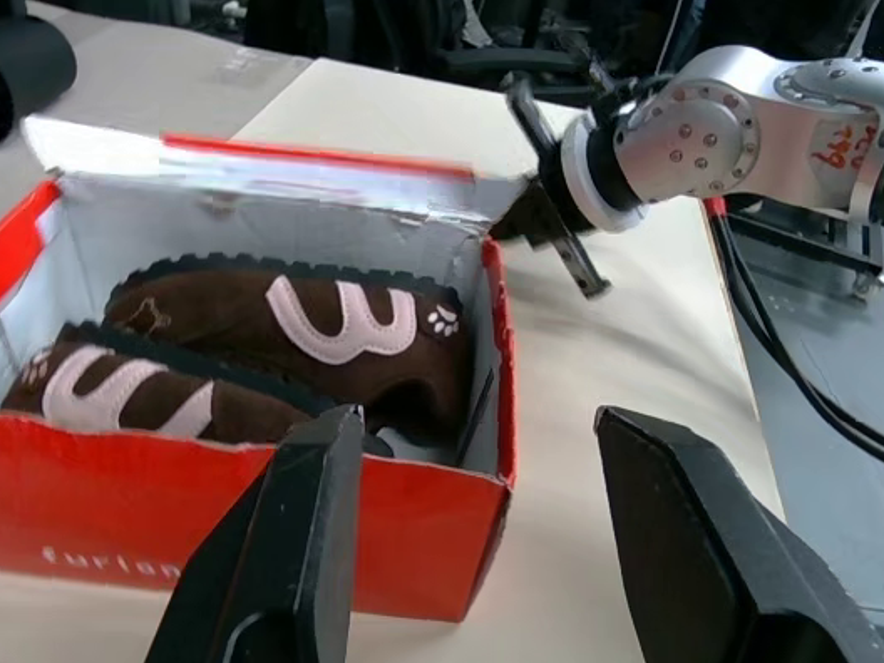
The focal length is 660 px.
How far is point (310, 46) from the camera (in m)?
1.02
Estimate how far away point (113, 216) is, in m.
0.28
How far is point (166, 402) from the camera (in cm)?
21.0
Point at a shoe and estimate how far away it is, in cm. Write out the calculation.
Pixel: (380, 340)
Endpoints: (108, 307), (471, 365)
Span in the image = √((471 - 108)² + (365 - 307)²) = 368 px
Physical span ≈ 14.5 cm
Distance from the camera = focal length · physical span / span in the image = 660 · 14.5 / 368 = 26.0 cm
